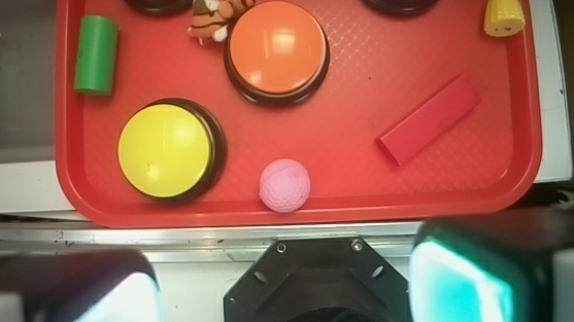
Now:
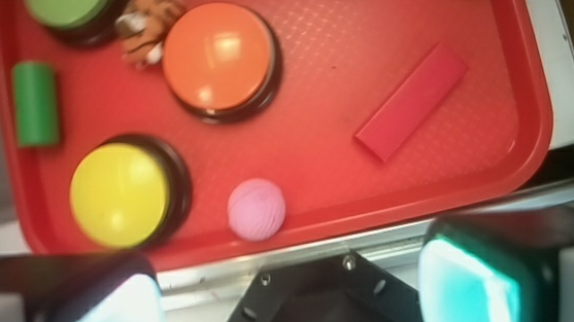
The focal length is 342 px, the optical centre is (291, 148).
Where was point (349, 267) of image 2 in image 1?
[357, 249]
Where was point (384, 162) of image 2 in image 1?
[399, 166]
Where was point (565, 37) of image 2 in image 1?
[561, 91]
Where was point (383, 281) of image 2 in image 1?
[381, 267]
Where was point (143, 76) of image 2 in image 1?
[202, 51]
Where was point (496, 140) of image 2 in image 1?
[492, 165]
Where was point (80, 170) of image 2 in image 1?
[132, 121]
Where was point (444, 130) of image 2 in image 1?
[451, 148]
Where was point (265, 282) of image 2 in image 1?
[280, 251]
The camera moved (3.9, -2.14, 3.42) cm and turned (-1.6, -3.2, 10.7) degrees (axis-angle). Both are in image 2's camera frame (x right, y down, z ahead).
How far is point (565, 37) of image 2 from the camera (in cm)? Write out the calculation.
In image 1: (561, 91)
Lens distortion: too large to triangulate
Estimated depth ≈ 24.9 cm
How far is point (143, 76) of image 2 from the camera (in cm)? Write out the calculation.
In image 1: (202, 51)
Lens distortion: small
Corrected for the turn = (202, 51) rotated by (1.6, 3.2, -10.7) degrees = (204, 59)
Disparity in x = 204 - 143 = 61 px
Pixels from centre = 204 - 291 = -87 px
Depth = (focal length × move right - pixels from centre × move ahead) / disparity = (342 × 3.9 - (-87) × 3.42) / 61 = (1333.8 - (-297.54)) / 61 = 1631.34 / 61 = 26.7 cm
